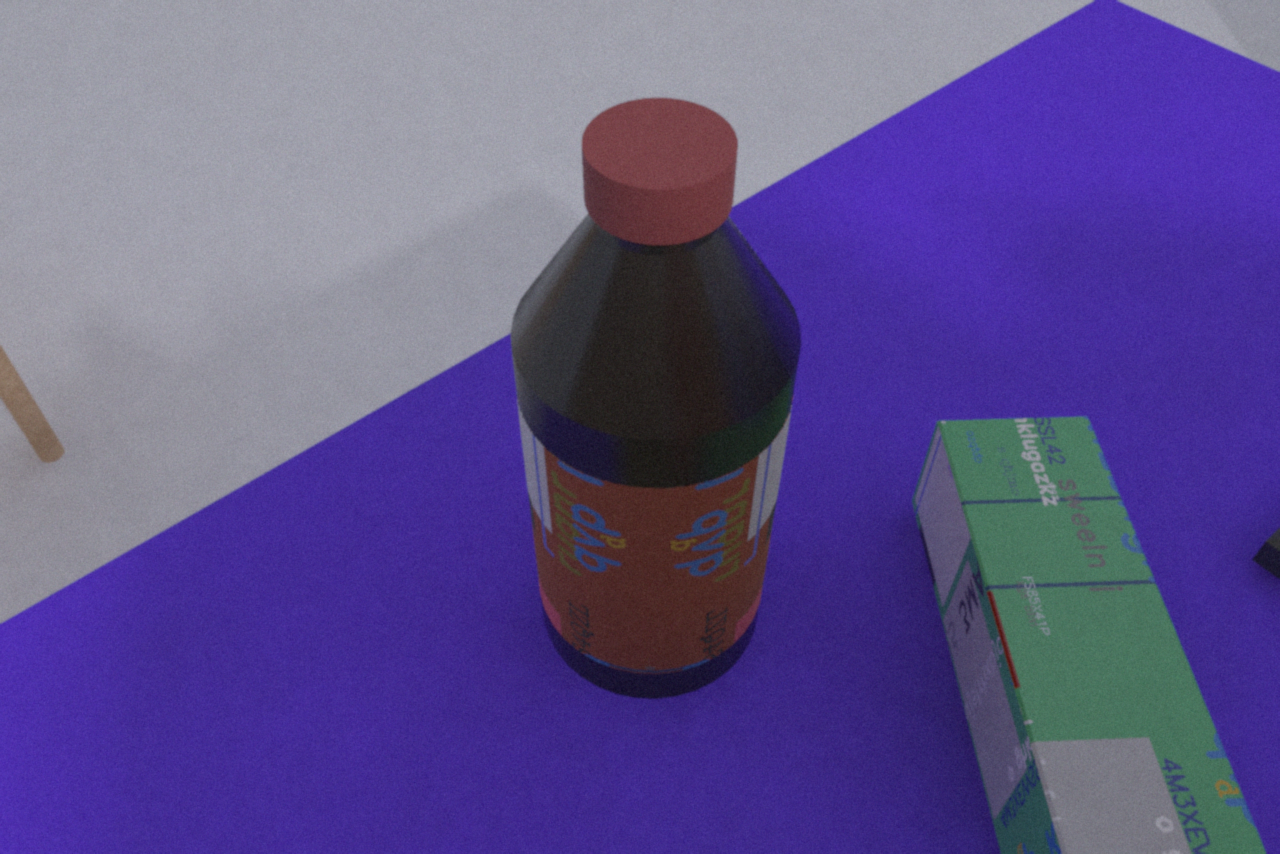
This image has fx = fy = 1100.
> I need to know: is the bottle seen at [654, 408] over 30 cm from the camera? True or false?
false
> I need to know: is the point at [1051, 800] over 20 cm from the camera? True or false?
true
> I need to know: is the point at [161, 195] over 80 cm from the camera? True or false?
true
